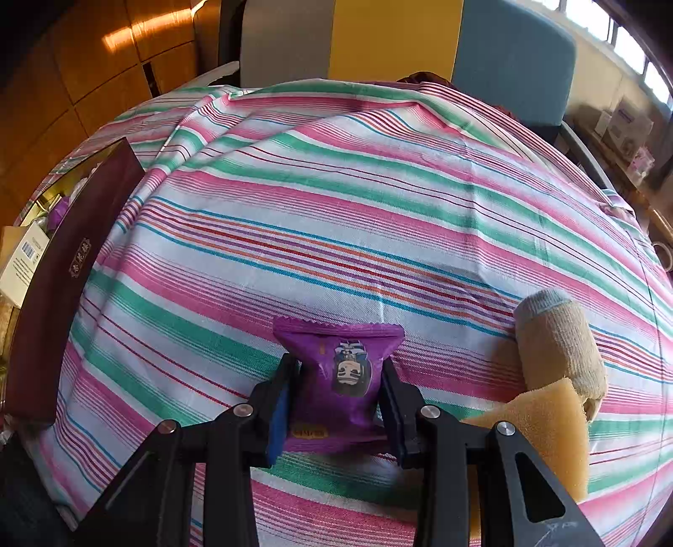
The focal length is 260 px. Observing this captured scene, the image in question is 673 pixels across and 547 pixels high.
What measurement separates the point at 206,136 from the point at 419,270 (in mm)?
278

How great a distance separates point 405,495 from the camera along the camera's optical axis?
0.091 meters

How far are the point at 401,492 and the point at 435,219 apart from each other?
0.558 ft

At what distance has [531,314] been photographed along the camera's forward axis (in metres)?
0.108

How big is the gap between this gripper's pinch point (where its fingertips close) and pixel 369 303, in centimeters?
3.8

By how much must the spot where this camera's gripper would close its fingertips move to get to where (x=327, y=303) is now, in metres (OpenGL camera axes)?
(-0.005, 0.032, -0.010)

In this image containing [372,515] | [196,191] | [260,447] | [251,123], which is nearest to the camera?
[260,447]

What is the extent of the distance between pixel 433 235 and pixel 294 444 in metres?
0.149

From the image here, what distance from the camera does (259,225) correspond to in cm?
16.3

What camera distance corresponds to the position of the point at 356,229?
0.163m

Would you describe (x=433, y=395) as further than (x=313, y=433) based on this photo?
Yes

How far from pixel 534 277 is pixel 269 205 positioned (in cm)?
20.2

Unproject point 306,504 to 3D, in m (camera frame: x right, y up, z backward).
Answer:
(-0.013, -0.096, -0.089)

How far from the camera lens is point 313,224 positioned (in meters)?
0.164

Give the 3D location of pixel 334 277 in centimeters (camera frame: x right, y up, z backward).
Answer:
(0.0, 1.0, -14.6)

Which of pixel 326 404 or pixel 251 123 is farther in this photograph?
pixel 251 123

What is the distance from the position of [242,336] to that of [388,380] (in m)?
0.077

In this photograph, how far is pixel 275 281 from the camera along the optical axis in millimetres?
144

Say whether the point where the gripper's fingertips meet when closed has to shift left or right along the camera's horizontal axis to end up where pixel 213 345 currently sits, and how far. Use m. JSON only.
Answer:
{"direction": "left", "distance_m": 0.066}

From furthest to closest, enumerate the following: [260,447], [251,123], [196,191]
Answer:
[251,123] → [196,191] → [260,447]

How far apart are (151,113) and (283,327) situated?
573 mm

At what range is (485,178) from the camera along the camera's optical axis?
198 millimetres

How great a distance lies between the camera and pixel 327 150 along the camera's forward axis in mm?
206

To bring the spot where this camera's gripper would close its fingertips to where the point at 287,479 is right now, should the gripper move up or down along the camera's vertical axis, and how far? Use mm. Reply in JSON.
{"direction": "down", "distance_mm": 48}

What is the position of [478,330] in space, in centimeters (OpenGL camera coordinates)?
(8.2, -2.1, -13.2)

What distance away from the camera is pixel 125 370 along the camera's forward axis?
112 mm
